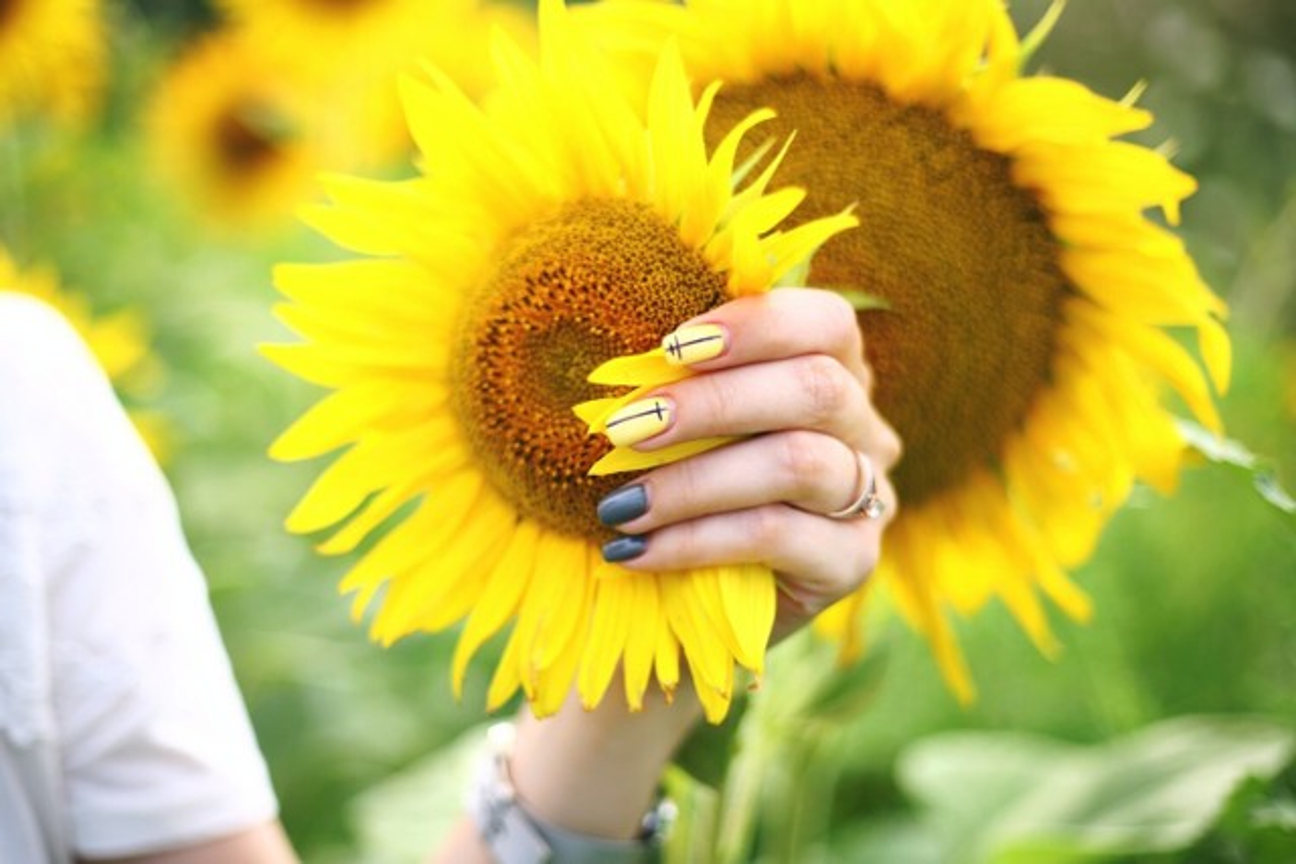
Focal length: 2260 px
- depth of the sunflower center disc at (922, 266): 21.8 inches
